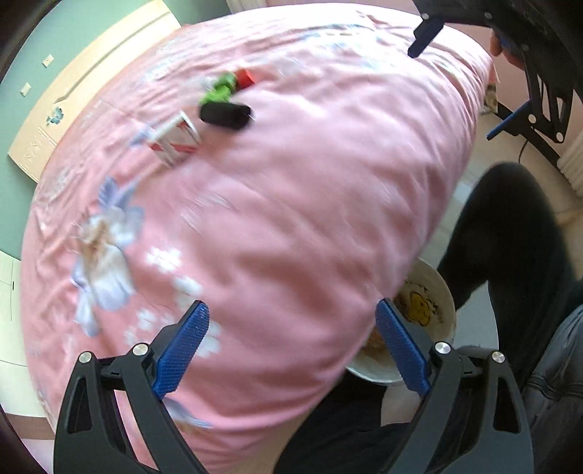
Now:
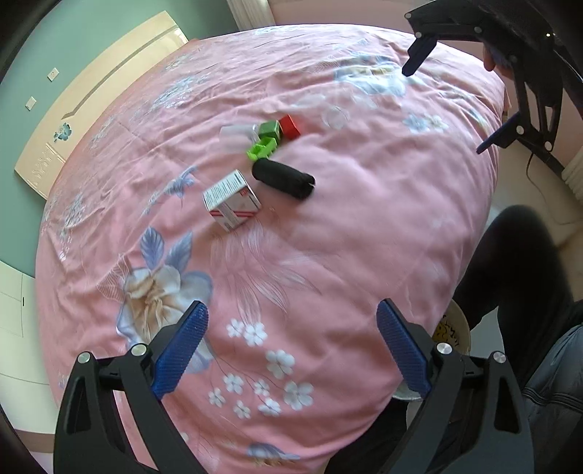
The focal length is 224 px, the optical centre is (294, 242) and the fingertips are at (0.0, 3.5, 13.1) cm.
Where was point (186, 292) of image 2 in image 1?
[124, 228]
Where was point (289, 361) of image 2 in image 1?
[195, 290]
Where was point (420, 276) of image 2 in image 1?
[362, 193]
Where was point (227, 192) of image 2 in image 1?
[168, 127]
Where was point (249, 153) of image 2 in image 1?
[201, 100]
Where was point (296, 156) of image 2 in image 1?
[244, 99]
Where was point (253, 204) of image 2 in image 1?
[192, 138]
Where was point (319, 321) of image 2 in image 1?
[230, 242]
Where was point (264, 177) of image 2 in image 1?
[208, 116]
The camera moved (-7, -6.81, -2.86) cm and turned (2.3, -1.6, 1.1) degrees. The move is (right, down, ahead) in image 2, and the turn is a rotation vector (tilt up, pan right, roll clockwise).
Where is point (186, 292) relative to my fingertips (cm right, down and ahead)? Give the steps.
Match in image 1: (124, 228)
Lens distortion: too large to triangulate
Depth ≈ 25.3 cm
Right of the camera ≈ -13.5 cm
Down from the camera ≈ 6.3 cm
Offset = (right, down, depth) - fingertips = (-13.5, 6.3, 25.3) - (0.0, 3.5, 13.1) = (-13.5, 2.8, 12.2) cm
Between the fingers? no
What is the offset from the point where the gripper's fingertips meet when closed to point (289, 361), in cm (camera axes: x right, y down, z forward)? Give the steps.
Match in image 1: (195, 290)
Lens distortion: too large to triangulate
Depth ≈ 19.6 cm
Right of the camera ≈ -0.4 cm
Down from the camera ≈ 11.5 cm
Offset = (right, down, depth) - fingertips = (-0.4, 11.5, 19.6) - (0.0, 3.5, 13.1) = (-0.4, 8.0, 6.5) cm
Between the fingers? no
